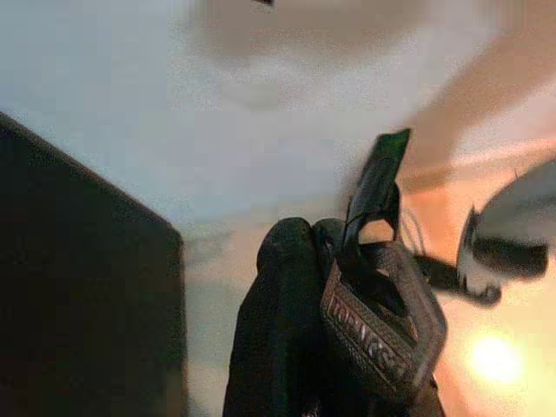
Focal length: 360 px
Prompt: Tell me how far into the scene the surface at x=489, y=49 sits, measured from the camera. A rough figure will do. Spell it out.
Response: forty-five centimetres

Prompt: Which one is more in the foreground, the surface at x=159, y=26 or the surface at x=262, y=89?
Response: the surface at x=159, y=26

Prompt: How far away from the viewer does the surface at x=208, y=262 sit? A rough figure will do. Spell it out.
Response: eighty-four centimetres

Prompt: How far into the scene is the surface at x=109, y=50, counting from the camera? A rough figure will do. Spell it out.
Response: thirty-seven centimetres

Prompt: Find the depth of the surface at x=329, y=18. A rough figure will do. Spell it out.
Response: thirty-seven centimetres

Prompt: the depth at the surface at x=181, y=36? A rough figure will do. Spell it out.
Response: thirty-seven centimetres

